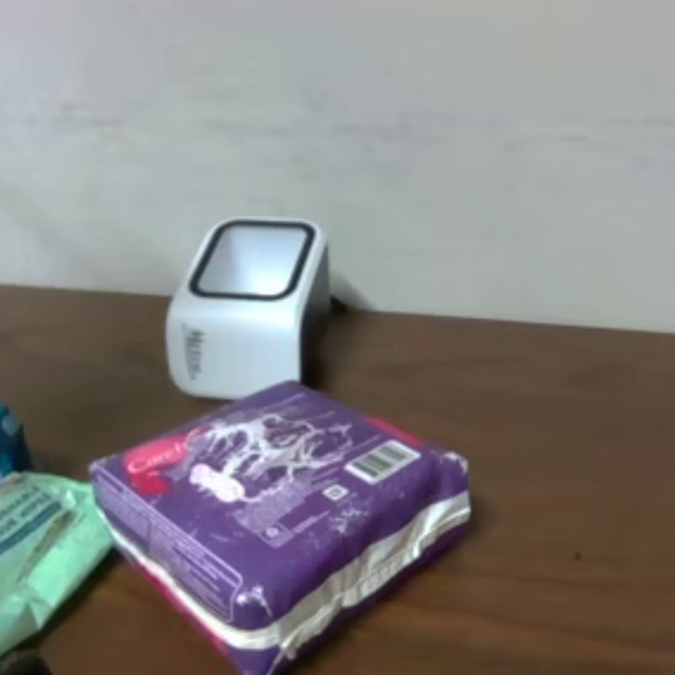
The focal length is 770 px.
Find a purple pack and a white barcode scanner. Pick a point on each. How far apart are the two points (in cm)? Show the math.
Purple pack: at (279, 507), depth ≈ 30.8 cm
White barcode scanner: at (248, 312), depth ≈ 46.8 cm
Offset in the image plane ≈ 11.3 cm
Depth offset = 46.8 − 30.8 = 16.0 cm
Total distance = √(offset in the image plane² + depth offset²) = √(11.3² + 16.0²) = 19.6 cm
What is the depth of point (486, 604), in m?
0.343
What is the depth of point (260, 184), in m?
0.588
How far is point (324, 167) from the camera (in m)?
0.573
